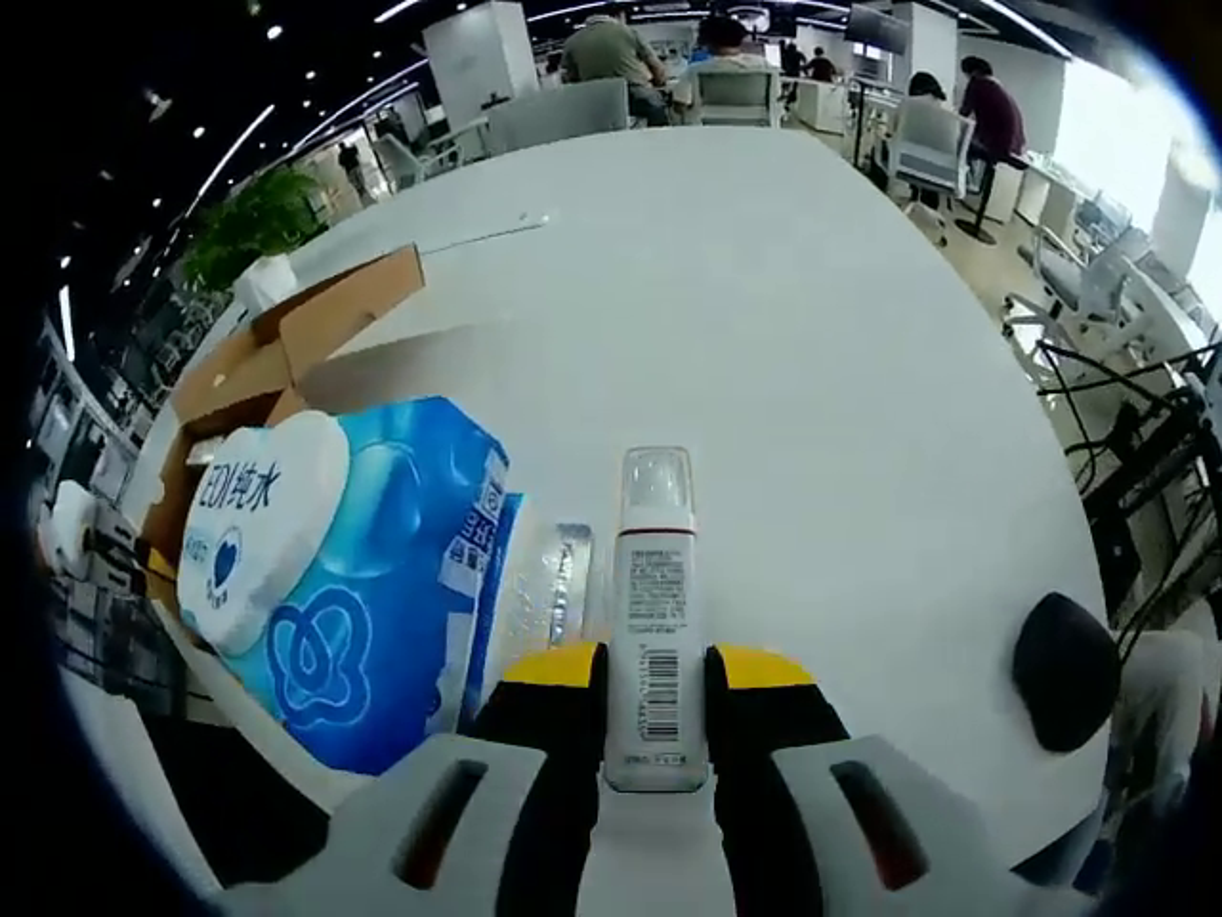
### Give the slim white bottle's coordinates in the camera frame, in mm, with axes x forward, y left, z up.
(104, -4, -39)

